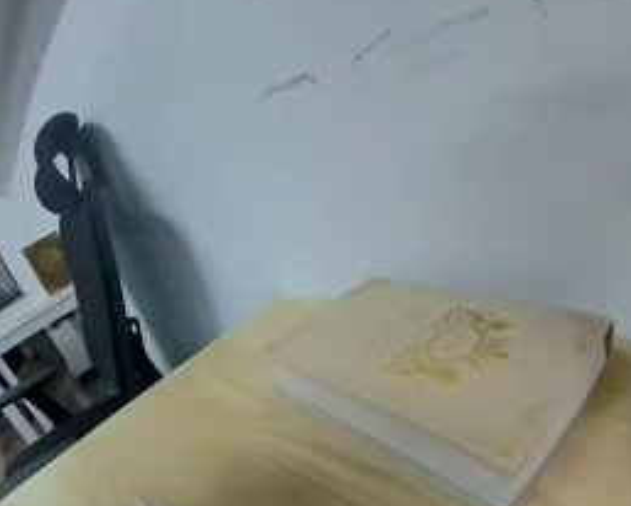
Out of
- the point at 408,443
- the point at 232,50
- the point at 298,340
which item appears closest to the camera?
the point at 408,443

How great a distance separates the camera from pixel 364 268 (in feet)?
1.432

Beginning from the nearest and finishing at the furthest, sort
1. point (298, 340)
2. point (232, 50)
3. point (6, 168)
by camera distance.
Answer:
point (298, 340) < point (232, 50) < point (6, 168)

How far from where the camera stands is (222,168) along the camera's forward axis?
1.727 ft

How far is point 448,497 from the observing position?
18.2 cm

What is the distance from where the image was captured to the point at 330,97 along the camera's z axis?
1.242ft

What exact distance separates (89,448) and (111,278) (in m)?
0.348

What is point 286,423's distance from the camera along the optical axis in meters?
0.281

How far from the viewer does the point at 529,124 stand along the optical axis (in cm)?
27.7

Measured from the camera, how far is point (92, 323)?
75.3 cm

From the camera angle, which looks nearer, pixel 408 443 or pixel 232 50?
pixel 408 443

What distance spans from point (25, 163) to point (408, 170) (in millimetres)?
1465

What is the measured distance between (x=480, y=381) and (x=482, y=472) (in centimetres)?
5.6

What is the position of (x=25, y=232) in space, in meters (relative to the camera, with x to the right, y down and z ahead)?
(-1.708, -0.250, 1.909)

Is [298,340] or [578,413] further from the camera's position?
[298,340]

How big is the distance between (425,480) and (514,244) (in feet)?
0.683

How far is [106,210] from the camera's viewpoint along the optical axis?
0.874 meters

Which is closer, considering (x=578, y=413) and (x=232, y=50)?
(x=578, y=413)

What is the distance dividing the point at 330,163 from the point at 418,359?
0.784 ft

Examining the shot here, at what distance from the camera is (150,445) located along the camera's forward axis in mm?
294

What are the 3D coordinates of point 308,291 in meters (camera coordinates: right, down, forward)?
(-0.009, 0.051, 0.516)

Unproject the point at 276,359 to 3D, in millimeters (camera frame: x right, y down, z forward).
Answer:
(-31, 85, 294)

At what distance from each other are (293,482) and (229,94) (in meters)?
0.432
